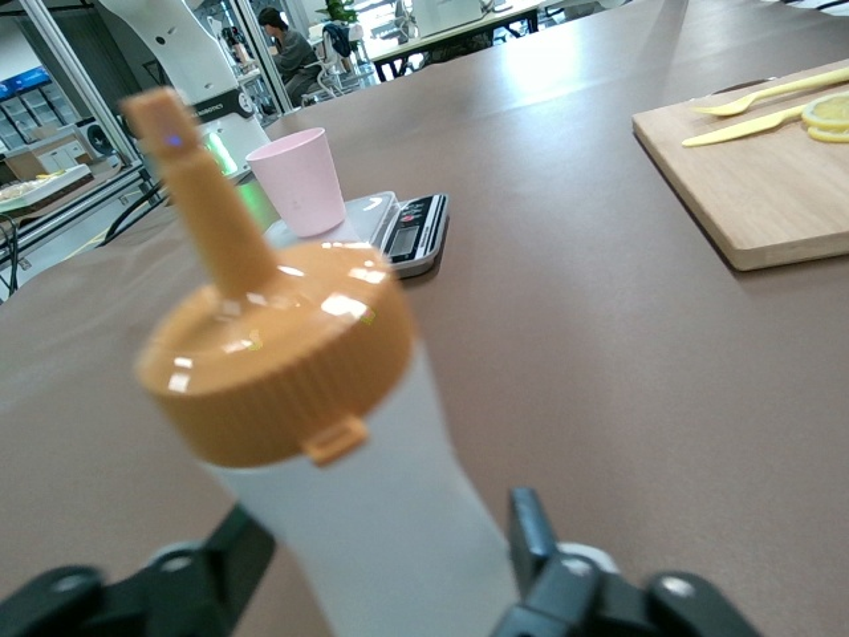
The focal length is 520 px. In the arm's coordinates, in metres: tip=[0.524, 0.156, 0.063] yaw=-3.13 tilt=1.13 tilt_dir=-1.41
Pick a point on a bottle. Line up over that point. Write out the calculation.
Bottle: at (345, 453)
Going straight down, the gripper lands at: (393, 507)
Offset right in the image ≈ 0.008 m, ignoring height (the point only appears left of the landing spot because of the viewpoint)
Offset up in the image ≈ -0.023 m, ignoring height (the point only appears above the landing spot because of the viewpoint)
Image right, in the arm's axes = (cos(yaw), sin(yaw)) = (cos(-3.13), sin(-3.13)) = (-1.000, -0.012)
Image up, in the arm's axes = (-sin(yaw), cos(yaw)) = (0.012, -1.000)
Move = offset right × image right + offset up × image up = 0.008 × (-1.000, -0.012) + (-0.023) × (0.012, -1.000) = (-0.008, 0.023) m
Target = tip + move = (0.524, 0.156) + (-0.008, 0.023) = (0.516, 0.179) m
Length of the move = √((-0.008)² + 0.023²) = 0.024 m
Lined up to begin with (within 0.02 m)? 0.024 ≥ 0.02, so no
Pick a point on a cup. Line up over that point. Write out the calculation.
Cup: at (299, 179)
Going straight down, the gripper lands at: (393, 507)
Offset right in the image ≈ -0.093 m
Offset up in the image ≈ 0.340 m
Image right, in the arm's axes = (cos(yaw), sin(yaw)) = (cos(-3.13), sin(-3.13)) = (-1.000, -0.012)
Image up, in the arm's axes = (-sin(yaw), cos(yaw)) = (0.012, -1.000)
Move = offset right × image right + offset up × image up = -0.093 × (-1.000, -0.012) + 0.340 × (0.012, -1.000) = (0.097, -0.339) m
Target = tip + move = (0.524, 0.156) + (0.097, -0.339) = (0.621, -0.183) m
Length of the move = √(0.097² + (-0.339)²) = 0.353 m
Lined up to begin with (within 0.02 m)? 0.353 ≥ 0.02, so no
